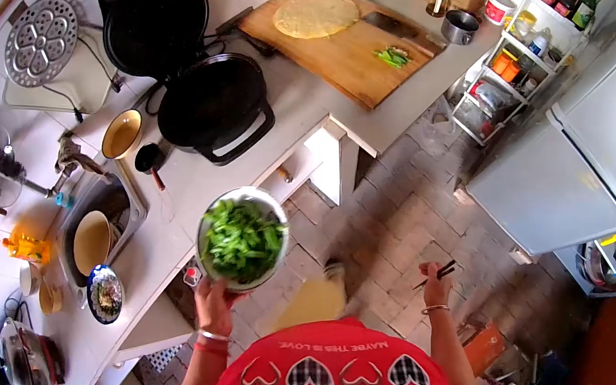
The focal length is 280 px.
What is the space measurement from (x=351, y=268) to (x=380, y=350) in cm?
107.2

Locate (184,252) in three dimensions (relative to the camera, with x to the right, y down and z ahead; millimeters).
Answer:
(-330, 151, 688)

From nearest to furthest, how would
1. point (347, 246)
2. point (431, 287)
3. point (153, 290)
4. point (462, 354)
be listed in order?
point (462, 354) → point (431, 287) → point (153, 290) → point (347, 246)

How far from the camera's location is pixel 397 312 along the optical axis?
1.229m

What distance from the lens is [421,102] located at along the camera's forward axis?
30.44 inches

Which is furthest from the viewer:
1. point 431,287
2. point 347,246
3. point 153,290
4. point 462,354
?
point 347,246

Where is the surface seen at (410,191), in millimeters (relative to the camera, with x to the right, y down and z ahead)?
(531, -10, 1406)

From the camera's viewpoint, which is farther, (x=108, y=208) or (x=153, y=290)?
(x=108, y=208)

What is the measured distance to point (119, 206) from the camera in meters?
0.844

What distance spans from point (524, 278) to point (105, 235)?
1978 millimetres

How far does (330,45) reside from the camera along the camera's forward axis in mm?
830

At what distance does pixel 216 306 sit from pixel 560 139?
1.320m

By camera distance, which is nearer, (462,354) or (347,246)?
(462,354)

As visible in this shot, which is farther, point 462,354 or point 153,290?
point 153,290

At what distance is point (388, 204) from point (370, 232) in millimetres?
169

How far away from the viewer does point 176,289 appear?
56.62 inches

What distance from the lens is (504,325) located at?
4.045 ft

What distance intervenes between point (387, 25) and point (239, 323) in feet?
4.534

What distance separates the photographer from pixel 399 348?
0.284 m

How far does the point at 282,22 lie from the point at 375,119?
521mm

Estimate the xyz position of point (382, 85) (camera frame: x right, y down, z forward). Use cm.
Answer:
(20.2, -30.8, 74.4)

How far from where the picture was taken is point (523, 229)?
1.061 m

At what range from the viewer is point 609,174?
439 millimetres
